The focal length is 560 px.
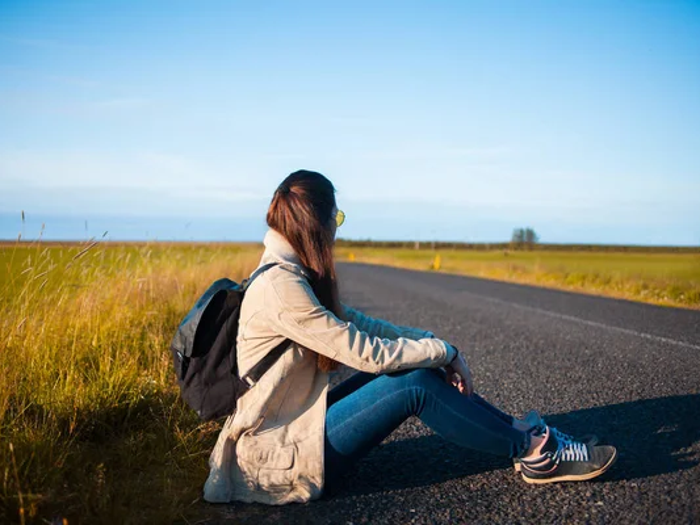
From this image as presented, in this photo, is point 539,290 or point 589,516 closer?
point 589,516

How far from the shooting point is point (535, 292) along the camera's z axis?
46.5 ft

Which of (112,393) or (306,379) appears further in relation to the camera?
(112,393)

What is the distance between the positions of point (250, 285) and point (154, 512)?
1016 mm

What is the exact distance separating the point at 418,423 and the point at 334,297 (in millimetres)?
1771

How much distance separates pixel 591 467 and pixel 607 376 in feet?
8.42

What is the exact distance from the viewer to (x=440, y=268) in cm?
2892

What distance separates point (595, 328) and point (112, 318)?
243 inches

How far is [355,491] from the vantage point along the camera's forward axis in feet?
8.93

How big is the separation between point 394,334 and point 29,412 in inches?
77.0

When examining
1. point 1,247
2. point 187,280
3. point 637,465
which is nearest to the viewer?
point 637,465

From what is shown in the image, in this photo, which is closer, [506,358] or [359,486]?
[359,486]

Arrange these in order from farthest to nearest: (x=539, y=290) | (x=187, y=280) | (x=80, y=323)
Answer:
1. (x=539, y=290)
2. (x=187, y=280)
3. (x=80, y=323)

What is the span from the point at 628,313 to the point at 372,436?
8422 mm

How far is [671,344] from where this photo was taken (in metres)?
6.48

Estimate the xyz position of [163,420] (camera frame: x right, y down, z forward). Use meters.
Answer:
(-1.09, 0.92, 3.22)

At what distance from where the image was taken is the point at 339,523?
2371 millimetres

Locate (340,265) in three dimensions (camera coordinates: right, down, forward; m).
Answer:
(-0.59, 0.21, 35.37)

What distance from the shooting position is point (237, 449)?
2.40 meters

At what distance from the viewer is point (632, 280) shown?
15376mm

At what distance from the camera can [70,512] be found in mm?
2035

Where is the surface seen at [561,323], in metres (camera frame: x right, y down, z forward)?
(3.10, 0.90, 8.29)

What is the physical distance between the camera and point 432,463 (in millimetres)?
3090
